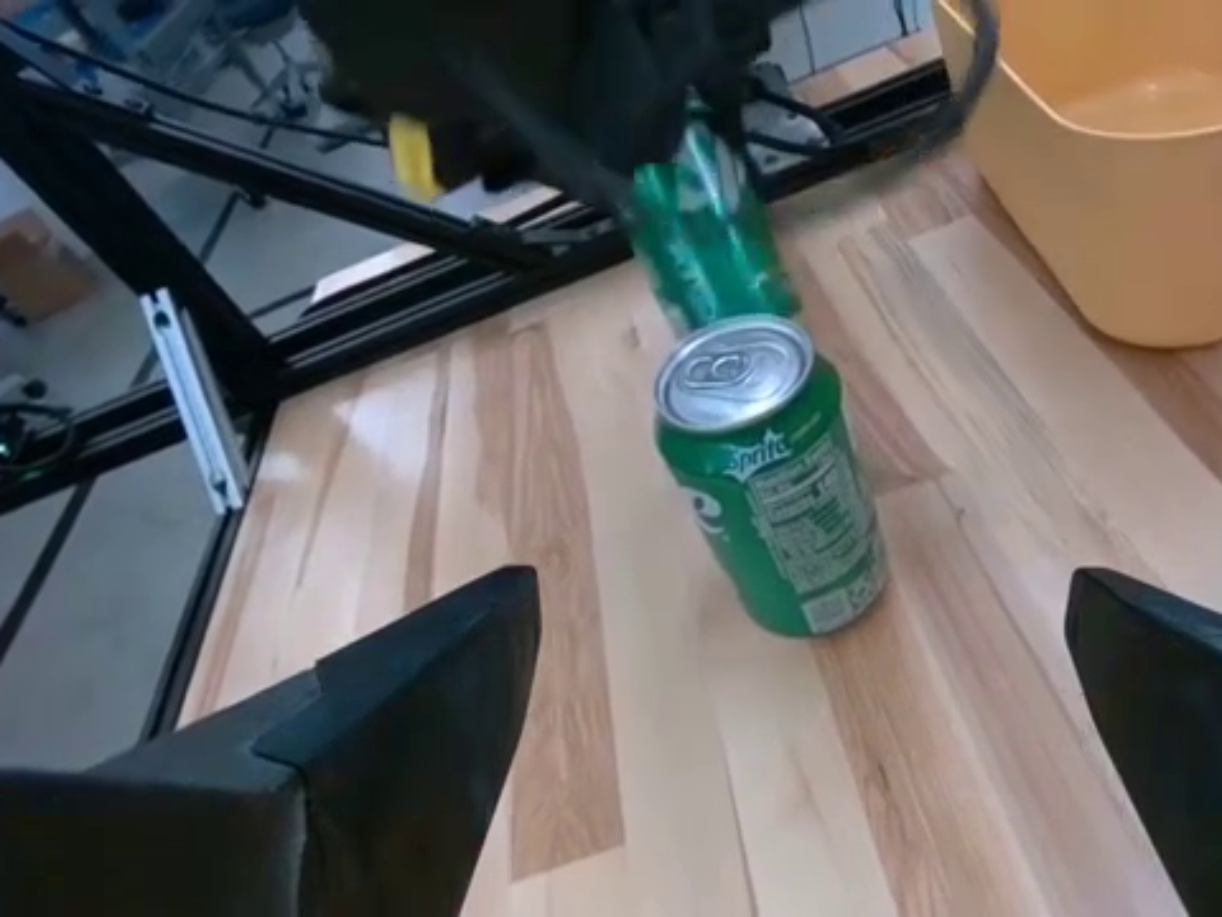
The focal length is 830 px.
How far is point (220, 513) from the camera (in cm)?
53.9
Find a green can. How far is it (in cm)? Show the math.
Pixel: (757, 454)
Edge pixels: (695, 516), (848, 439)
Size in the image = √((848 − 695)² + (516 − 439)²) = 171 px
Physical size ≈ 6.0 cm
Distance from the camera = focal length × physical size / size in the image = 830 × 6.0 / 171 = 29.1 cm
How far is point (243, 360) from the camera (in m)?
0.59
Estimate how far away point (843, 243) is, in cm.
52.9
